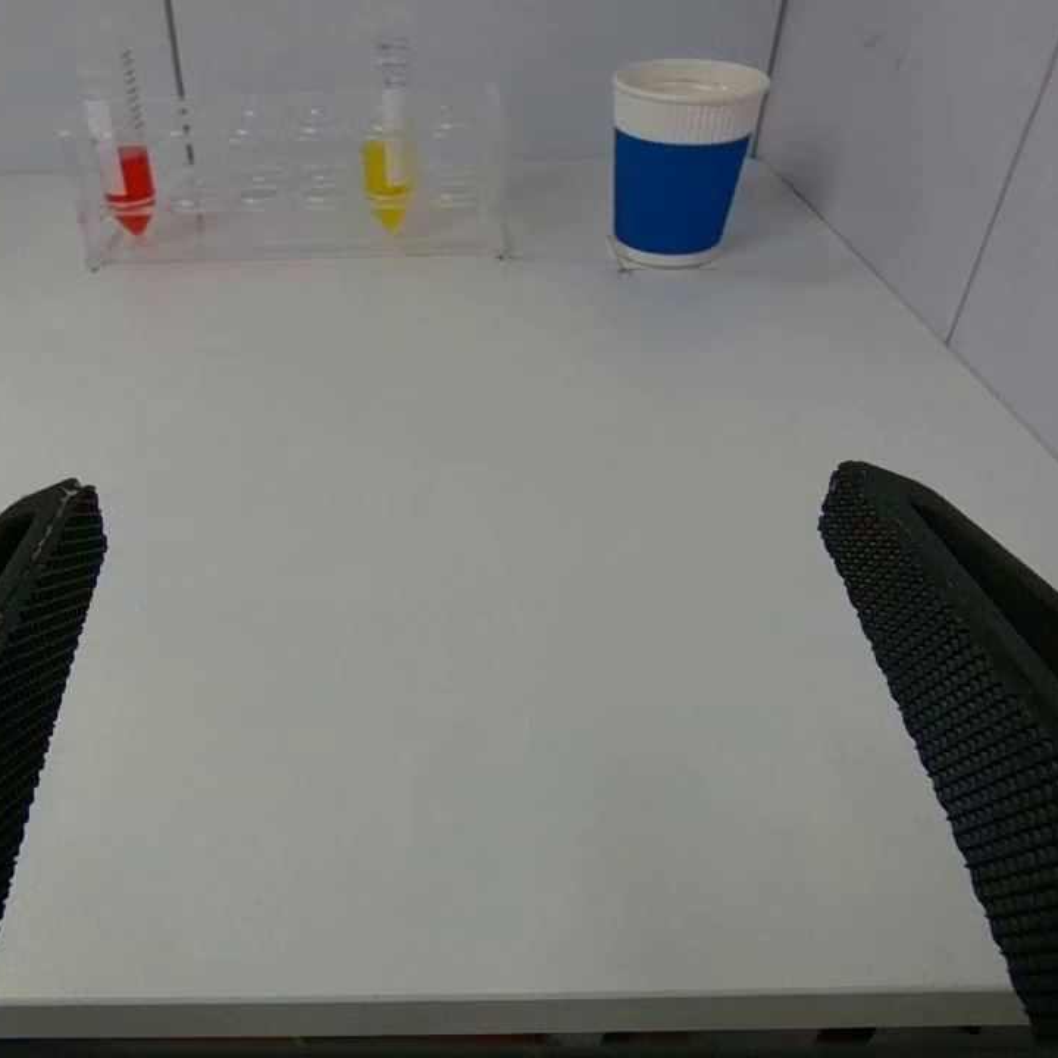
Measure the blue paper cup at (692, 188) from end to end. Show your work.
Physical size ≈ 11.0 cm
Endpoints: (692, 59), (692, 265)
Size in the image = 265 - 59 = 206 px
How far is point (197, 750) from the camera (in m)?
0.268
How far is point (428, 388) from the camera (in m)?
0.422
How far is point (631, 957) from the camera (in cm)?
21.6
